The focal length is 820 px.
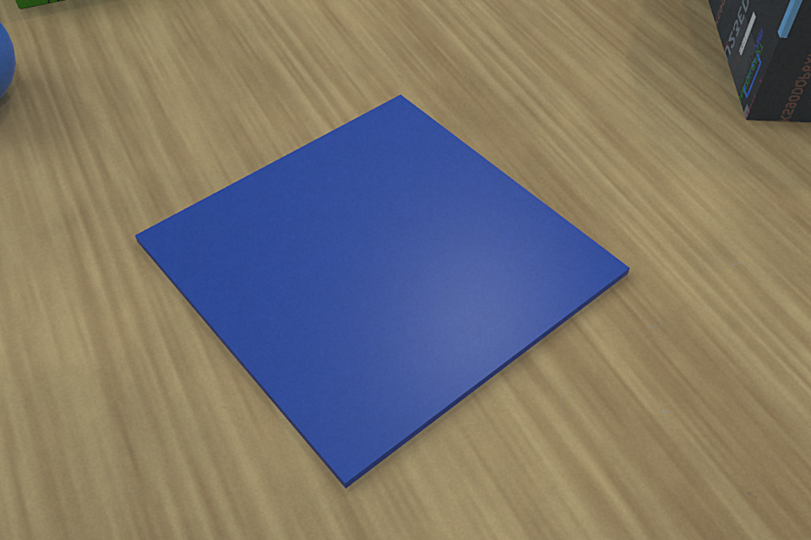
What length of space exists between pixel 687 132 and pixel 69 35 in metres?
0.24

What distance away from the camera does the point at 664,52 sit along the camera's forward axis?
313mm

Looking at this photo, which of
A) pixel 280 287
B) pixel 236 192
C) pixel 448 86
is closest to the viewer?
pixel 280 287

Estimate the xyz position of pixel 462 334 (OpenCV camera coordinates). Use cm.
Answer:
(1.6, 1.8, 22.6)

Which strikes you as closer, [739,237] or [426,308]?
[426,308]

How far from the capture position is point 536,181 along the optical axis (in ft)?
0.88

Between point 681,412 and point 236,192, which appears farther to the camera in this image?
point 236,192

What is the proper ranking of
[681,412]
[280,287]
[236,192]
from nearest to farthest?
[681,412] → [280,287] → [236,192]

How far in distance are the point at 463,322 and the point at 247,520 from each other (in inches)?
3.06

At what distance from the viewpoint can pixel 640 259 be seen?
24.7cm

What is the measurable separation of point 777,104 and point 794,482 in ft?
0.46

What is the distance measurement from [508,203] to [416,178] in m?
0.03

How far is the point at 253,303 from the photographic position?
0.23m

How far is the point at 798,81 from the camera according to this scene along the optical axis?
0.897ft

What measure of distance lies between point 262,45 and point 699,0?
17.9 cm

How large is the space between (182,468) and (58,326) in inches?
2.40

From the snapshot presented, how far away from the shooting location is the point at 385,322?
0.23 metres

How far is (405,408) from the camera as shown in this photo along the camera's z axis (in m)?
0.21

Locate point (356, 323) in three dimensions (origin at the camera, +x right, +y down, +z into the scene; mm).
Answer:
(-14, 15, 228)

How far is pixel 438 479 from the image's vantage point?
0.20 meters

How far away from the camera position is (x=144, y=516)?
0.20 metres

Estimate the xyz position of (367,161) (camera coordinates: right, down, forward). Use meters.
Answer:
(-0.012, -0.036, 0.270)

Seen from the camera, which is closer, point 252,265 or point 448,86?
point 252,265
